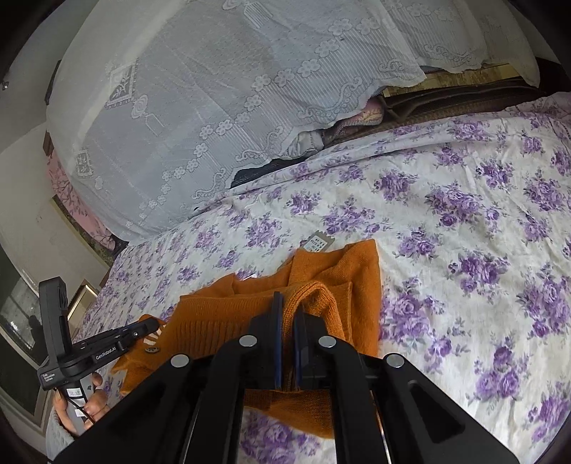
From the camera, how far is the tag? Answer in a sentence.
The tag lies at roughly 292mm from the camera.
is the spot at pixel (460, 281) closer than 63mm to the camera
Nope.
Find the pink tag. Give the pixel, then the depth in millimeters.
I can't tell, because I don't see any pink tag.
